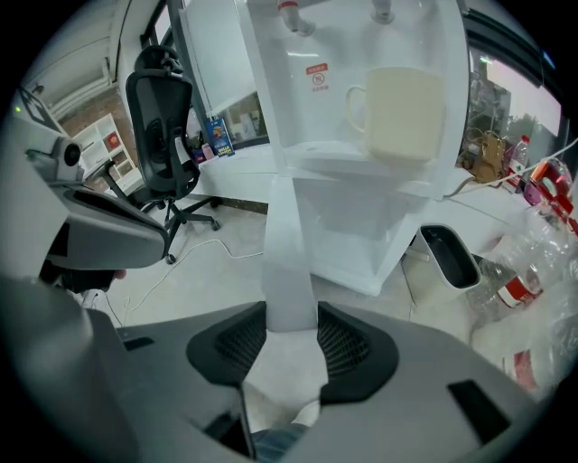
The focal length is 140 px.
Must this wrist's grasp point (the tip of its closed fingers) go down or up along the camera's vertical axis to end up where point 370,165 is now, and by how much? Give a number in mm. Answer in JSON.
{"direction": "up", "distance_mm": 137}

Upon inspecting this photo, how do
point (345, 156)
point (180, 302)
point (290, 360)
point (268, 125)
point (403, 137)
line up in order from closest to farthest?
1. point (403, 137)
2. point (345, 156)
3. point (268, 125)
4. point (290, 360)
5. point (180, 302)

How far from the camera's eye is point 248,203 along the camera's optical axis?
0.911 m

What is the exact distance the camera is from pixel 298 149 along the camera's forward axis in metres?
0.204

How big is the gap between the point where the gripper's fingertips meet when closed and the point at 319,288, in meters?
0.425

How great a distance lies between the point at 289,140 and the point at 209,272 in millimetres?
707

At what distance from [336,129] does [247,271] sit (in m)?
0.608

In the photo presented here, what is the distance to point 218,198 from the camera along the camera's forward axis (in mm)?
1121

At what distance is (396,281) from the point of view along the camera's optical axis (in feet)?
1.424

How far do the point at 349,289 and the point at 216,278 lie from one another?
23.64 inches

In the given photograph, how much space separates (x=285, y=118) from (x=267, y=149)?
1.795 feet

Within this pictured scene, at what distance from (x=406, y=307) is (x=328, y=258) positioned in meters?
0.345

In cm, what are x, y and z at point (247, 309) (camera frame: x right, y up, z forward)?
(-3.3, -5.6, 9.0)

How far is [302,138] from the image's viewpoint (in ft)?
0.711

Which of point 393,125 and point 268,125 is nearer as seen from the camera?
point 393,125

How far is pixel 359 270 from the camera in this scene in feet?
1.409

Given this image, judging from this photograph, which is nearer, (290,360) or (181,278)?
(290,360)

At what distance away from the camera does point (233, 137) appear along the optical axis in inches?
43.03

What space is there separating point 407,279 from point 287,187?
0.542 metres

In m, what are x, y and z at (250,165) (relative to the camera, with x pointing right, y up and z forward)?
(-0.219, 0.366, 0.663)

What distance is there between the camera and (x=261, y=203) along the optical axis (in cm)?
84.7

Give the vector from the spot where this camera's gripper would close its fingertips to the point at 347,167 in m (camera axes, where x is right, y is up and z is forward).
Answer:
(0.082, 0.142, 0.059)

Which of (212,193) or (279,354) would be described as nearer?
(279,354)

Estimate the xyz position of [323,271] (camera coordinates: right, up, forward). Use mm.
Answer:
(114, -135, 469)

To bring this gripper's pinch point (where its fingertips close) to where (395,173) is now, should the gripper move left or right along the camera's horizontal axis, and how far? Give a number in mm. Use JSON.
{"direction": "right", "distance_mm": 134}

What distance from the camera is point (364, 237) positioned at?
48.6cm

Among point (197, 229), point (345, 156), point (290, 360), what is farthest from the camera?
point (197, 229)
